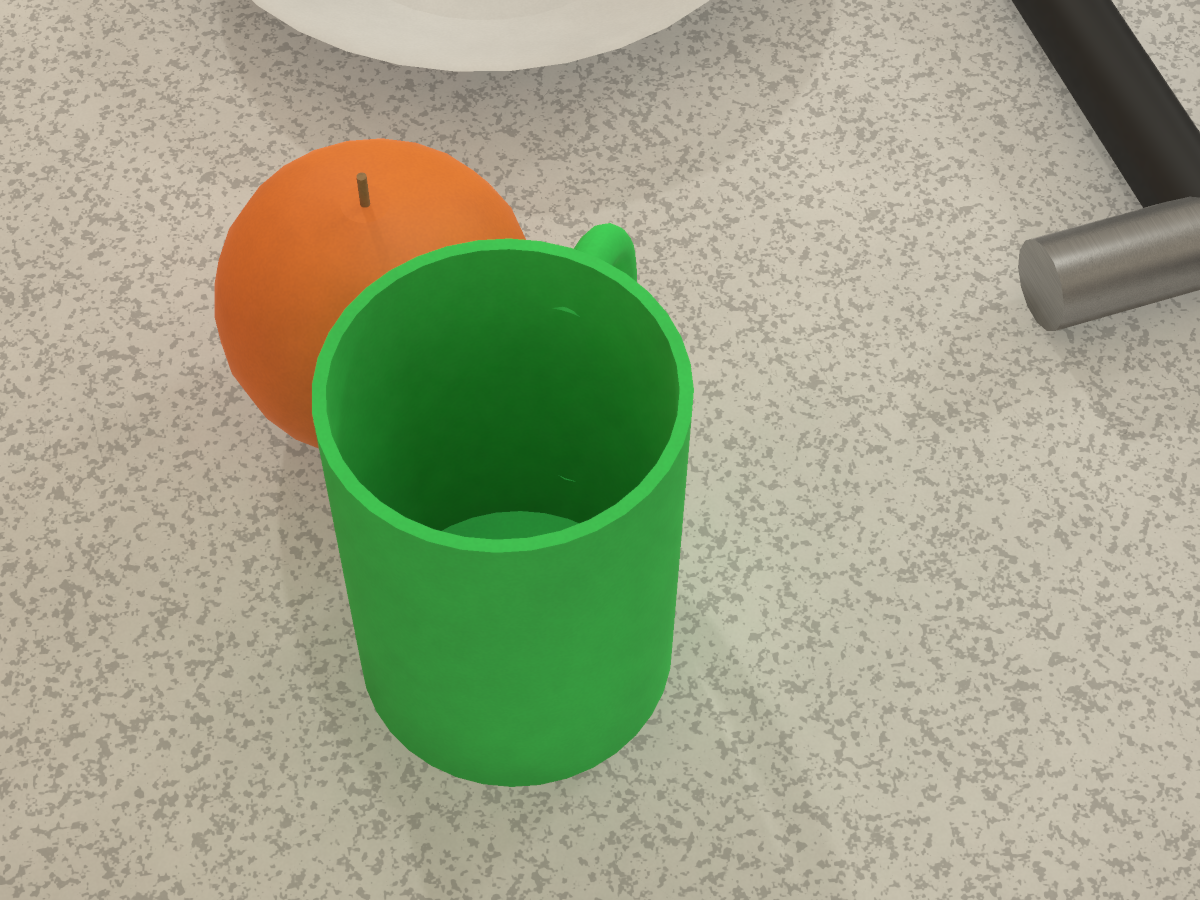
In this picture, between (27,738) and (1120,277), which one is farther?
(1120,277)

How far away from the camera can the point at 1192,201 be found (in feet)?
1.86

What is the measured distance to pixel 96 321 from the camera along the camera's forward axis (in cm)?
57.3

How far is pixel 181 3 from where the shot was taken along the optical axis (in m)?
0.64

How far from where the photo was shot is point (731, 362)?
1.861 ft

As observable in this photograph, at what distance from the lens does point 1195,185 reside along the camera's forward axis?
1.876 feet

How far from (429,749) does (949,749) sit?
0.423 ft

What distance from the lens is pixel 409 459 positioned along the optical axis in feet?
1.62

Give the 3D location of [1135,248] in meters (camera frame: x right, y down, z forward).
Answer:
(0.148, -0.056, 0.558)

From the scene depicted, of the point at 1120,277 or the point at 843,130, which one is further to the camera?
the point at 843,130

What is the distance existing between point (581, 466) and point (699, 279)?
0.10m

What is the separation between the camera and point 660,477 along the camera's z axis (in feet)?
1.35

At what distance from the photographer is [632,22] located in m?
0.61

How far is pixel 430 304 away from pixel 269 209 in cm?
7.3

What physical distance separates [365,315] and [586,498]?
10.5 cm

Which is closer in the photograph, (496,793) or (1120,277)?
(496,793)

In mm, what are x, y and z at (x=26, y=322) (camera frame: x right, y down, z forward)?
(-162, -36, 573)
